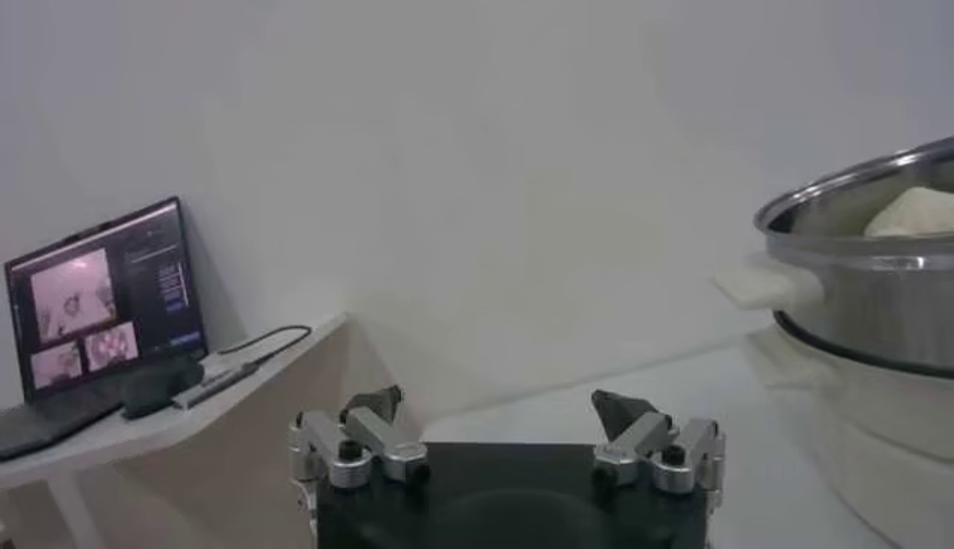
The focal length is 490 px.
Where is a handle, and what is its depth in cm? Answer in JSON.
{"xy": [769, 285], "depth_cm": 30.6}
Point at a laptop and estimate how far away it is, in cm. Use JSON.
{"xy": [100, 290], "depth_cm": 75.5}
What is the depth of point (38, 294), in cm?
78.2
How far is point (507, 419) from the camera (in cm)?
67.0
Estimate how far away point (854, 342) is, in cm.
28.1
